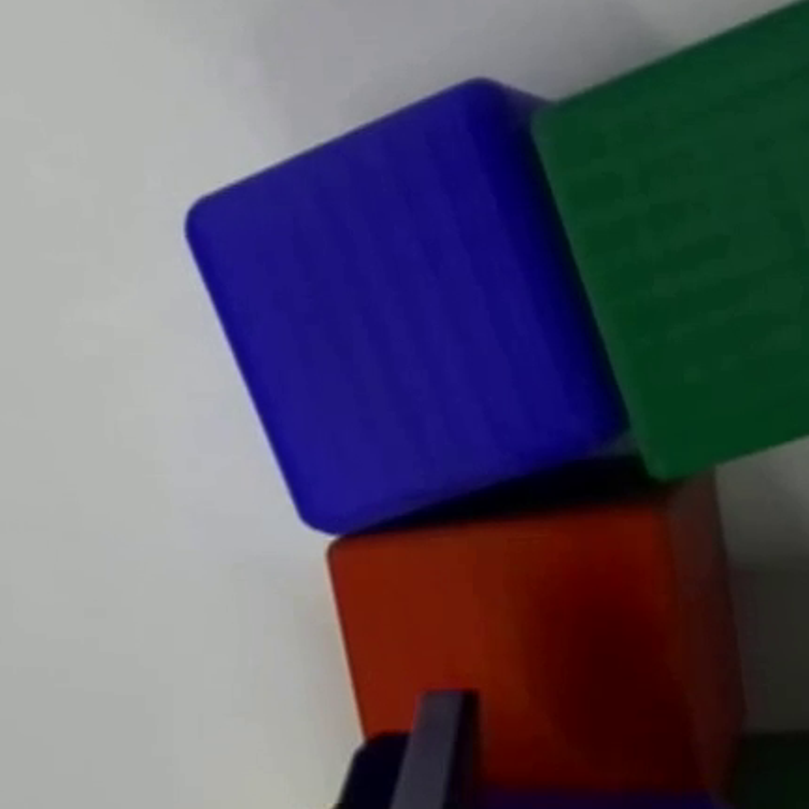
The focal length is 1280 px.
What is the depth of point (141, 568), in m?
0.248
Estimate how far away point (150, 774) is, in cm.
26.0
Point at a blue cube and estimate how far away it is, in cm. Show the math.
Position in the image: (380, 255)
Endpoints: (350, 133), (469, 491)
Apparent size = √((469 - 350)² + (491 - 133)²) = 377 px
True size ≈ 4.9 cm
Depth = focal length · true size / apparent size = 1280 · 4.9 / 377 = 16.6 cm
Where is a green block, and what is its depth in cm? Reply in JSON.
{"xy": [770, 193], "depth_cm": 15.6}
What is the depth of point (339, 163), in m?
0.167
